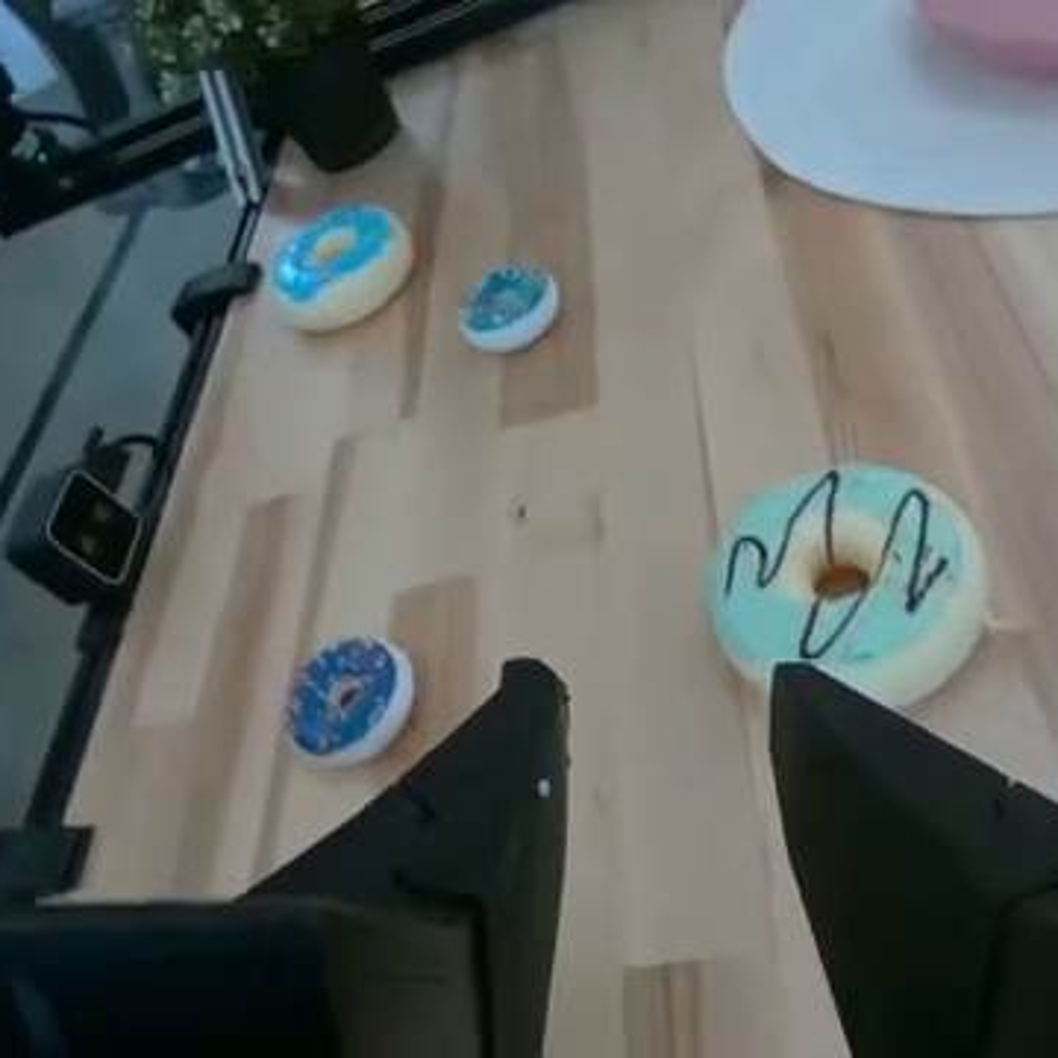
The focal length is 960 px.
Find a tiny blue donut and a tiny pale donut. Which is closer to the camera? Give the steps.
Tiny blue donut: pixel (351, 709), depth ≈ 33.3 cm
Tiny pale donut: pixel (847, 583), depth ≈ 29.3 cm
Depths: 29.3 < 33.3
Closer: tiny pale donut
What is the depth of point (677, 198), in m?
0.472
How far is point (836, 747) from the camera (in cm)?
8.4
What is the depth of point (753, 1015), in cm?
24.6
